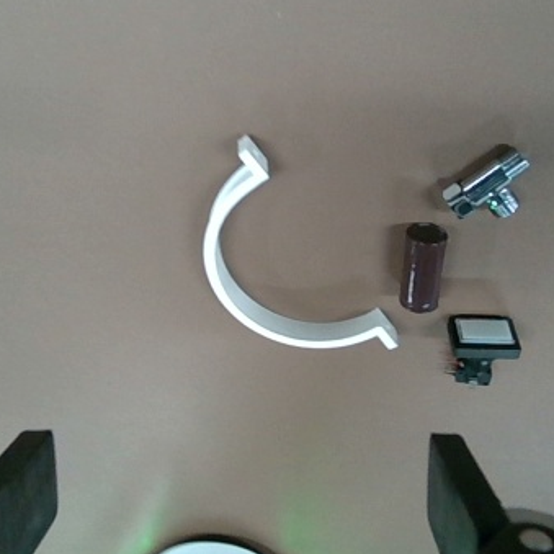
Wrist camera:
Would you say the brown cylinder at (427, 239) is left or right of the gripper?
right
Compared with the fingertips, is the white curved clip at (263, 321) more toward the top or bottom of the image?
top
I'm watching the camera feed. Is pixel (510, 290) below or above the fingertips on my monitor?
above
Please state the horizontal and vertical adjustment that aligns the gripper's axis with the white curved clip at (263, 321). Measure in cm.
0.4 cm to the left, 3.8 cm down
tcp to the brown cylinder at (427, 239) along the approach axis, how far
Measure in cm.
roughly 28.3 cm
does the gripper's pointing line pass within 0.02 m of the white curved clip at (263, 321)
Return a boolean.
false
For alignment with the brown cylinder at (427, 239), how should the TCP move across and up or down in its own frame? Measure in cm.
11.2 cm to the right, 3.0 cm up
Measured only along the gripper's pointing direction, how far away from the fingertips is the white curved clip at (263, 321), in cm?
roughly 32.7 cm
